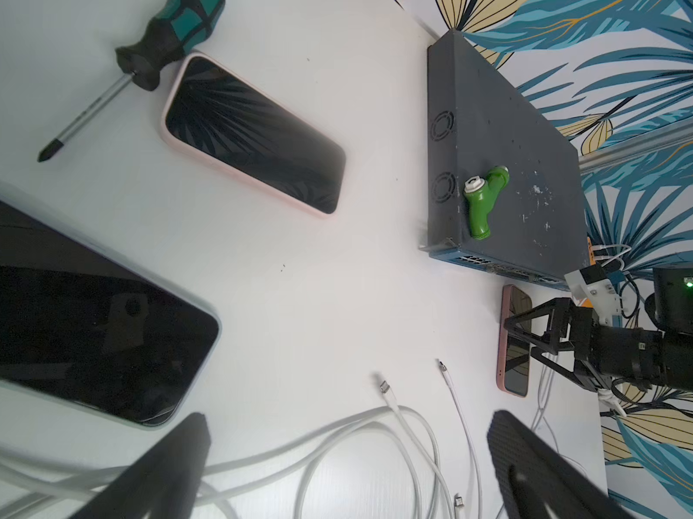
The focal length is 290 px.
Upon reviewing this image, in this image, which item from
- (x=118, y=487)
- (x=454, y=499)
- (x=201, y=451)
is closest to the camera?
(x=118, y=487)

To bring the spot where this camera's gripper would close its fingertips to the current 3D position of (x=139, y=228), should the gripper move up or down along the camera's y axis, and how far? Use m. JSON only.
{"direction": "up", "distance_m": 0.069}

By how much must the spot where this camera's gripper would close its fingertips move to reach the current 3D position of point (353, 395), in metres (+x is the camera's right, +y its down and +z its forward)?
(0.006, 0.069, 0.175)

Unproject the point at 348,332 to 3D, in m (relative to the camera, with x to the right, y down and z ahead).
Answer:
(0.002, 0.065, 0.277)

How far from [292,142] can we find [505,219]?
30.7cm

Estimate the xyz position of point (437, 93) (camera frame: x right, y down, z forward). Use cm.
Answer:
(12.3, -21.0, 39.1)

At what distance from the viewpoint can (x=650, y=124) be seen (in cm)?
62.8

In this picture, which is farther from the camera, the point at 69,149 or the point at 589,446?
the point at 589,446

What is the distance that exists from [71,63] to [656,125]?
3.197 feet

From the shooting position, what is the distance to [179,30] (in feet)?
0.65

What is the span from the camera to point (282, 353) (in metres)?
0.24

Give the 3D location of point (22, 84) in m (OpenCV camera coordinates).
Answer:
(-0.188, -0.096, 0.169)

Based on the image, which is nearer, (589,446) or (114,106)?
(114,106)

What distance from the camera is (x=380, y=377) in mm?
292

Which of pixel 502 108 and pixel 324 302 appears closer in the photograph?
pixel 324 302

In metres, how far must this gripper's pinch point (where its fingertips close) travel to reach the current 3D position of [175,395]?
0.15

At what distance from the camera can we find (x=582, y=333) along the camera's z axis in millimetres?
352

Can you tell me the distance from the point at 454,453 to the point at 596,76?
64.2cm

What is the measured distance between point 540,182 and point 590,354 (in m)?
0.27

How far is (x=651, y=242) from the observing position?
2.097 ft

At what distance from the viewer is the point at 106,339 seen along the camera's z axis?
17.0 cm

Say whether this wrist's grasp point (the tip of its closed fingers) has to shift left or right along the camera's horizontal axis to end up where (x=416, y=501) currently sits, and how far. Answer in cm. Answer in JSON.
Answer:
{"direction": "right", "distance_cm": 7.1}

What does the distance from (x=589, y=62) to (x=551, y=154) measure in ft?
0.48

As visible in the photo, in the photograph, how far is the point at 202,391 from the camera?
0.660 feet

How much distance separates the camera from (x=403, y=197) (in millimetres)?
349

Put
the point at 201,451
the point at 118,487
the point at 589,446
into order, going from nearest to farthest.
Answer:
the point at 118,487, the point at 201,451, the point at 589,446

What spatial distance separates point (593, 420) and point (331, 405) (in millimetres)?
644
